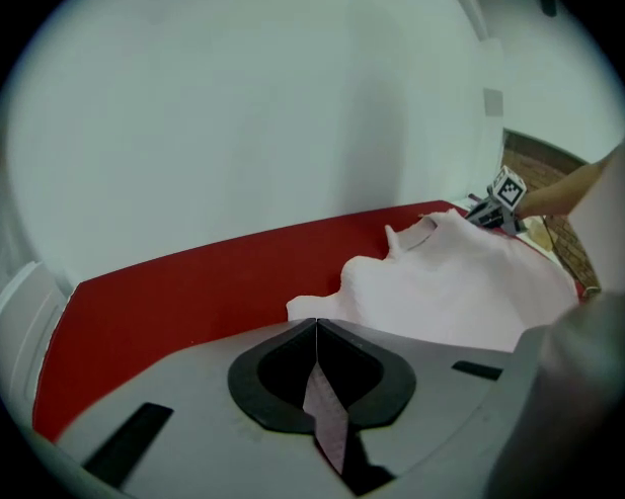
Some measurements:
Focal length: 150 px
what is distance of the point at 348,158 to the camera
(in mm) That's 272 mm.
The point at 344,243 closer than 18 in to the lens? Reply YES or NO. YES
